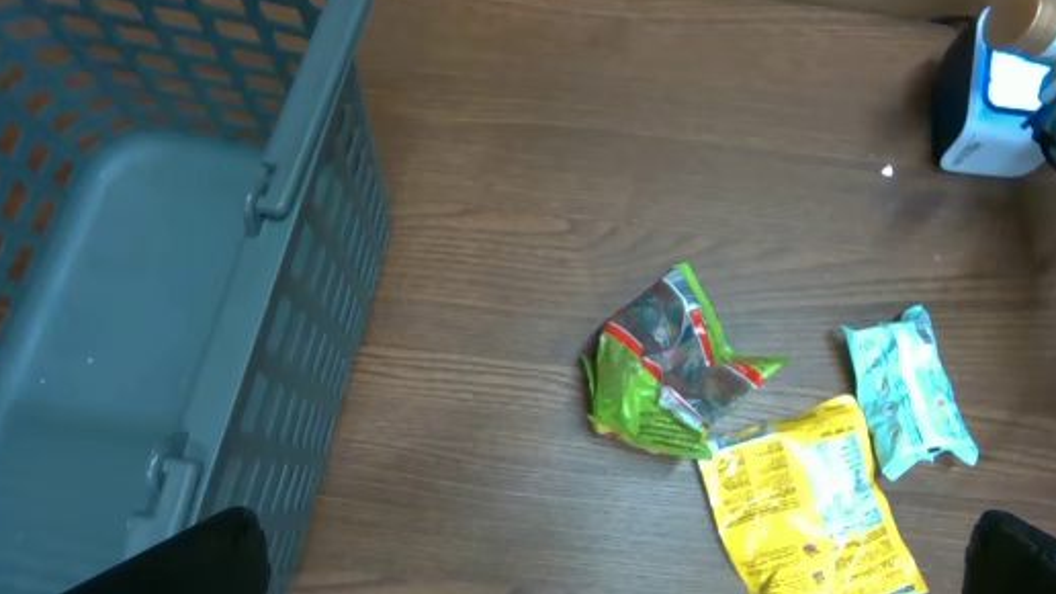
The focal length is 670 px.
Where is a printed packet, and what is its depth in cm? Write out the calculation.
Pixel: (670, 377)
Opposite edges: (611, 317), (715, 419)
Size in pixels = √((715 - 611)² + (419 - 317)²) = 146 px
Actual size ≈ 10.5 cm
Distance from the camera = focal length × actual size / size in pixels = 670 × 10.5 / 146 = 48.2 cm
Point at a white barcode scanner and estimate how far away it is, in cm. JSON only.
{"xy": [987, 80], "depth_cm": 54.6}
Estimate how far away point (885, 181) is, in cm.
59.1
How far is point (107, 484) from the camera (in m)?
0.45
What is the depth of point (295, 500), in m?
0.39
